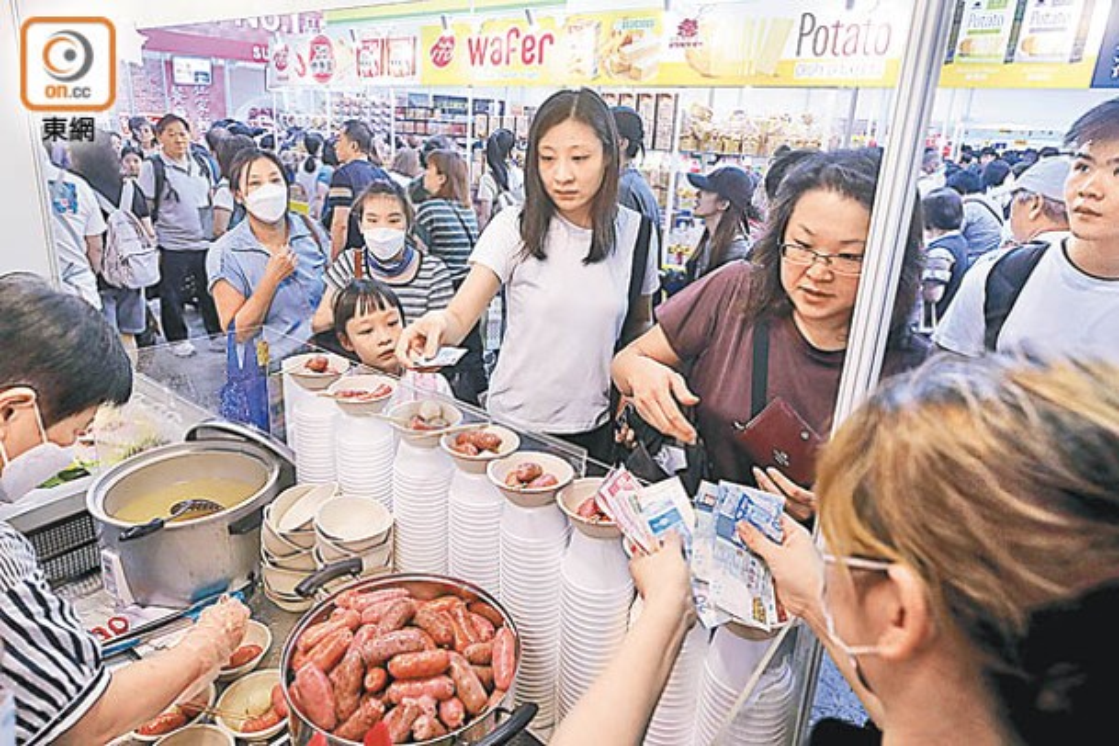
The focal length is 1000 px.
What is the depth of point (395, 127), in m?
2.686
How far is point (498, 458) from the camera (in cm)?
193.7
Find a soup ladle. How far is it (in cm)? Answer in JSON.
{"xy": [171, 515], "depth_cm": 212.9}
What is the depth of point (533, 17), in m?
2.263
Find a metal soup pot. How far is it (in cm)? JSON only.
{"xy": [188, 539], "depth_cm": 201.0}
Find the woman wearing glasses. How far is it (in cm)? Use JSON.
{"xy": [770, 318], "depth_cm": 197.2}
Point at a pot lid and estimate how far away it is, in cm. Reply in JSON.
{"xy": [239, 436], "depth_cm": 234.5}
